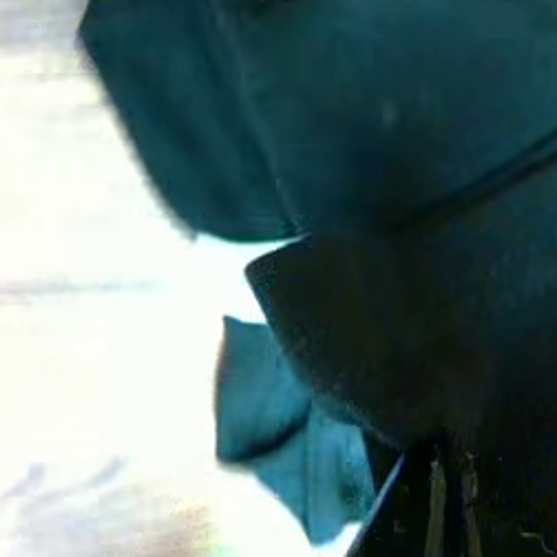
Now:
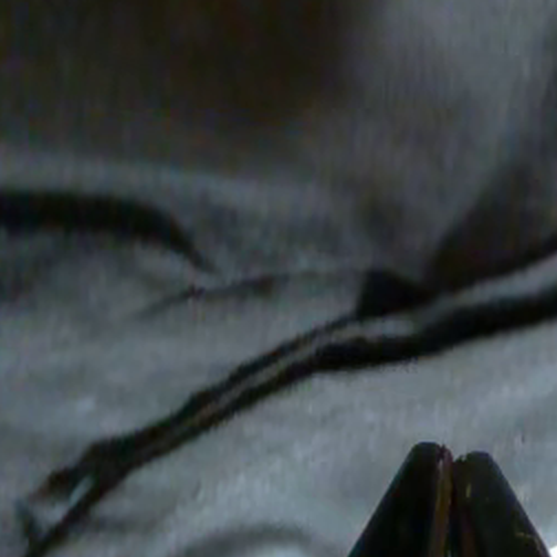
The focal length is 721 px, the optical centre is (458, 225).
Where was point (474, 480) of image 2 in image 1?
on the gripper
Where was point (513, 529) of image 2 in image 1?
on the gripper
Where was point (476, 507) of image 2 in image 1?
on the gripper
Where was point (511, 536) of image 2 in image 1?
on the gripper
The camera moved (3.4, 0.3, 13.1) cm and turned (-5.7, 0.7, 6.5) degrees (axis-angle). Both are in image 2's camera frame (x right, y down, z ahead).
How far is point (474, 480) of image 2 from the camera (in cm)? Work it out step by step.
Same point in image 1: it moves with the camera, so can't triangulate
Depth: about 7.9 cm
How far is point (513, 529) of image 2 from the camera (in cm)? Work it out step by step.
Same point in image 1: it moves with the camera, so can't triangulate
Depth: about 6.9 cm
